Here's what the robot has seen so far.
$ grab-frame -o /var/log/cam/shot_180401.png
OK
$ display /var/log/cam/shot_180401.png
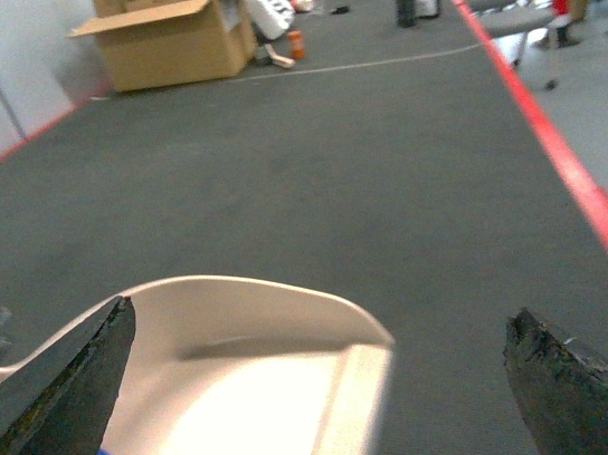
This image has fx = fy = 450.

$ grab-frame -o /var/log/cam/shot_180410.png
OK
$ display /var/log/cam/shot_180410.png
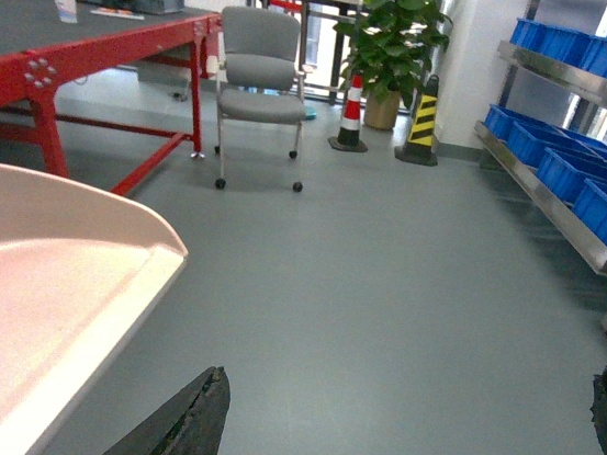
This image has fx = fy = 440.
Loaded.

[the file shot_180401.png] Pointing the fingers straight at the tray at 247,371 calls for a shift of 3 cm left and 15 cm down.
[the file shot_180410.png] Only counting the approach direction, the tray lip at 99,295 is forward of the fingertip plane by 14 cm.
